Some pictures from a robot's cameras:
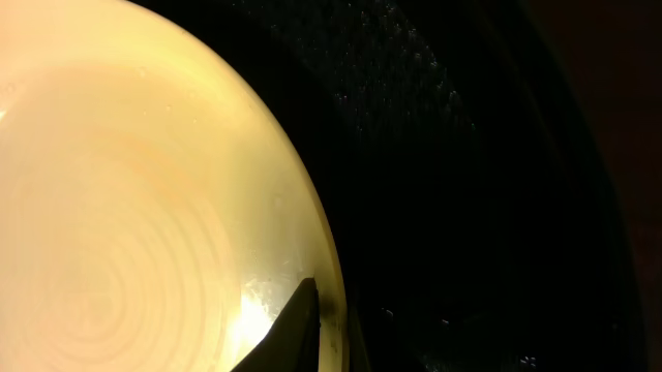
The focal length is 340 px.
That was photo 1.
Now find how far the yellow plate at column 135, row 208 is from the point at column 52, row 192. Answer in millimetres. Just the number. 34
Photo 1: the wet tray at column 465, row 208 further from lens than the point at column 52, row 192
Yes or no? No
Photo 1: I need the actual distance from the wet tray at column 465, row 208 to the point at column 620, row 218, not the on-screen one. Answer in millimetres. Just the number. 39
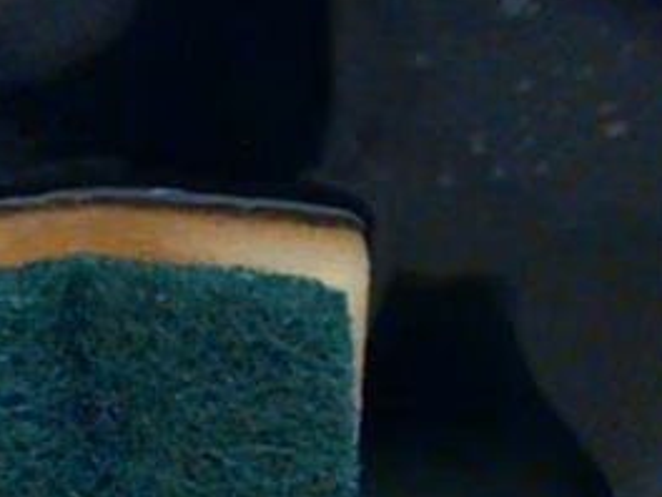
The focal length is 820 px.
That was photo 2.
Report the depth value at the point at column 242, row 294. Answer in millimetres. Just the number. 70
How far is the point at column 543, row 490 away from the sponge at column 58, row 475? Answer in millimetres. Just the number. 60
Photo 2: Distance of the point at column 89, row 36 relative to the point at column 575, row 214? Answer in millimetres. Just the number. 58
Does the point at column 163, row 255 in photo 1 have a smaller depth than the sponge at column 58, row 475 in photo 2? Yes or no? No
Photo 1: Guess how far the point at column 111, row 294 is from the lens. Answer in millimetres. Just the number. 111
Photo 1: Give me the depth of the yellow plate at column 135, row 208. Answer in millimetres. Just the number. 108
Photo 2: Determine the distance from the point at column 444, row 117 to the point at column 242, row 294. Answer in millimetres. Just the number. 36
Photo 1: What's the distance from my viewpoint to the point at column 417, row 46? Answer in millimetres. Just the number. 95
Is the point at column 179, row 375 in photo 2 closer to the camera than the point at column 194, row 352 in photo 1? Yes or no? Yes
